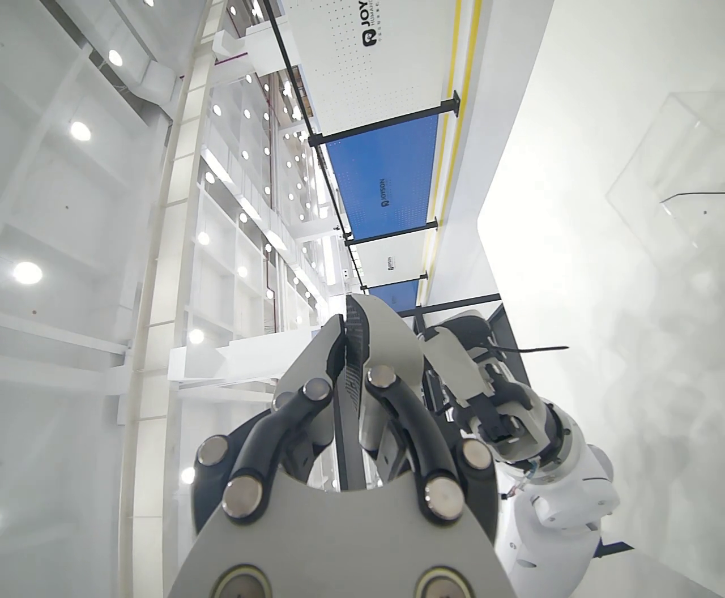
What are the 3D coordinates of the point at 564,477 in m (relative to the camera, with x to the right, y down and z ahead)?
(0.179, 0.158, 0.224)

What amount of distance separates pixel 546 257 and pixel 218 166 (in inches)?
179.85

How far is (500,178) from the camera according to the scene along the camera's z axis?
51.9cm

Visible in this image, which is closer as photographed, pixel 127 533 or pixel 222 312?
pixel 127 533

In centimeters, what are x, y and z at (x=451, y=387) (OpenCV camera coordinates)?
(5.8, 5.9, 17.0)

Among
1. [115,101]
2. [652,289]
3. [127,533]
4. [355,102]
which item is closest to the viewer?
[652,289]

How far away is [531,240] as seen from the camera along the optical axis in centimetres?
45.3

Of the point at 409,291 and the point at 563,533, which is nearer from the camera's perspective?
the point at 563,533

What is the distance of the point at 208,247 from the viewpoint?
3699 mm

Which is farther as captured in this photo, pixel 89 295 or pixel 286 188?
pixel 286 188

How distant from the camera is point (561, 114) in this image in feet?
1.05

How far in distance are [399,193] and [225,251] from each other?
9.432 ft

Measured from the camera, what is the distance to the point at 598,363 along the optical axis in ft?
1.11

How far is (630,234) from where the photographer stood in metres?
0.26

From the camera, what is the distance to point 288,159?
565.7 centimetres

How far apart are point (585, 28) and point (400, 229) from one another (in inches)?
96.31

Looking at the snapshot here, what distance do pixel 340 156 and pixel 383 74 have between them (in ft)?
2.01

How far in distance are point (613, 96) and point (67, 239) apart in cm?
356.5

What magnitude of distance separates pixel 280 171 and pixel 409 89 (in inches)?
176.17

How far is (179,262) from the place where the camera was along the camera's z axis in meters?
2.94

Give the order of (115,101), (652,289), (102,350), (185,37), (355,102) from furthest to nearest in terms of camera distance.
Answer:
(185,37)
(115,101)
(102,350)
(355,102)
(652,289)

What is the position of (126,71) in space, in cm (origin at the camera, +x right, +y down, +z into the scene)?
(-289.4, -279.8, 310.5)

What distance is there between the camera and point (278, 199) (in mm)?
5056
